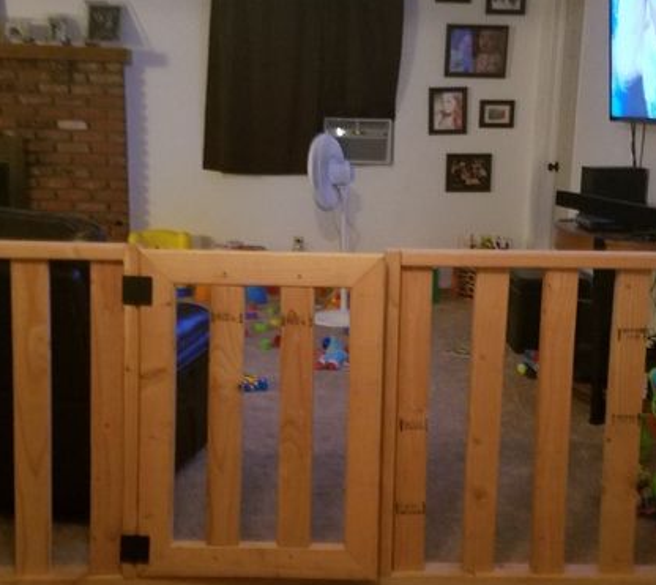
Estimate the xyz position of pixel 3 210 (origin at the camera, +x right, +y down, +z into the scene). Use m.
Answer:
(-0.89, -0.22, 2.38)

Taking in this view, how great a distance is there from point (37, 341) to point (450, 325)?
10.8 ft

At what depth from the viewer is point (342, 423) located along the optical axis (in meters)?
3.48

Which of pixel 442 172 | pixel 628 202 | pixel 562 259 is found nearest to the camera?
pixel 562 259

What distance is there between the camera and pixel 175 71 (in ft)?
18.6

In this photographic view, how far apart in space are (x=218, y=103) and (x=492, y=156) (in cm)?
184

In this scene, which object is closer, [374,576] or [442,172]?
[374,576]

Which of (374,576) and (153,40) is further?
(153,40)

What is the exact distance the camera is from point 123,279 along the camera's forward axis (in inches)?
80.7

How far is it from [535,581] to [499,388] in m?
0.51

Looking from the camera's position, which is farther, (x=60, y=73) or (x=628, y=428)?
(x=60, y=73)

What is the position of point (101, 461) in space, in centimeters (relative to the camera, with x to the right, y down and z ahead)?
(-55, 41, 214)

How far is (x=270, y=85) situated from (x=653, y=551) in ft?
12.6

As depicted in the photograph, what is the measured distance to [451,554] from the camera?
8.11 feet

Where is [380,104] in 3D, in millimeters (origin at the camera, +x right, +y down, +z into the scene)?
(335, -1202, 5703)

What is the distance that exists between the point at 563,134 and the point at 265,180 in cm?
189

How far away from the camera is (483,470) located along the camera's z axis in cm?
224

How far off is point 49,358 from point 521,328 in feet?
8.46

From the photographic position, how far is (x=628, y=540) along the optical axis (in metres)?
2.30

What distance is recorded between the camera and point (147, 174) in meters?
5.77

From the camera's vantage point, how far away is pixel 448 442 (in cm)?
331

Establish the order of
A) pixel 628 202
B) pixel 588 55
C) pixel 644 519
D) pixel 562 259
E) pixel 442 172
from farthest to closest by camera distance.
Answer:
pixel 442 172 > pixel 588 55 > pixel 628 202 > pixel 644 519 > pixel 562 259

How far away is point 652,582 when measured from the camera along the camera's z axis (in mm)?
2309
